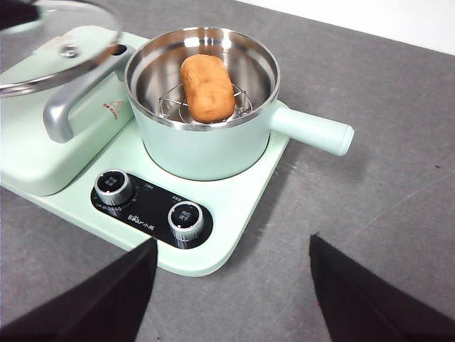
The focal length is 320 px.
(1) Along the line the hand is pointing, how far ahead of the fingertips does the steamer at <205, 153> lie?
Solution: 19.3cm
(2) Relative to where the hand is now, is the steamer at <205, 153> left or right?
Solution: Left
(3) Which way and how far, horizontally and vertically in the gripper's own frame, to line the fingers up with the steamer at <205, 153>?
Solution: Left 2.7cm, then down 2.6cm
